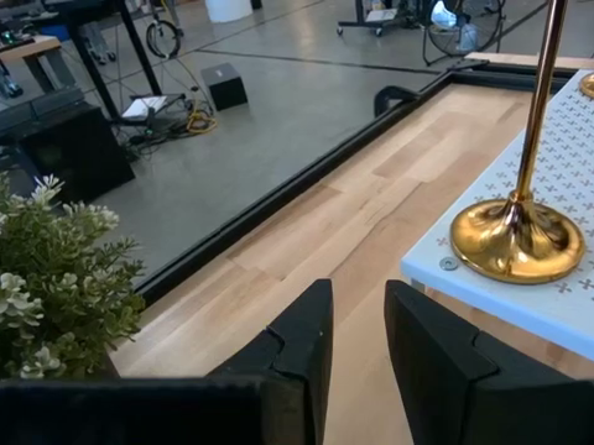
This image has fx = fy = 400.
Q: A stop to keep the plant at (x=6, y=251) from being shoved away by the gripper should go on which side of the plant at (x=6, y=251), left or right, in the camera's view?
A: Left.
Q: Is there more horizontal room between the plant at (x=6, y=251) and the right edge of the photo than between it and the left edge?
A: Yes.
Q: To bring the brass holder at (x=519, y=242) to the middle of the view, should the viewport pan right or left?
A: Right.
